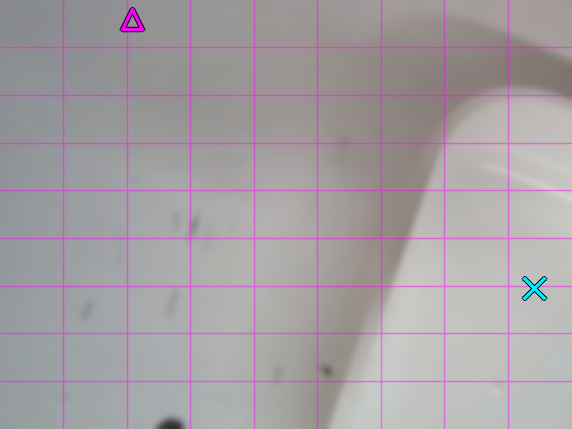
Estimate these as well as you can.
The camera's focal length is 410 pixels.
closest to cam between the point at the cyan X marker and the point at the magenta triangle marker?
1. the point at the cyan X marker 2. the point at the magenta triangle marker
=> 1.
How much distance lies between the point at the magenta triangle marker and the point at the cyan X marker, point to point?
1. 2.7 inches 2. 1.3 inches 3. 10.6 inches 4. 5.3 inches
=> 3.
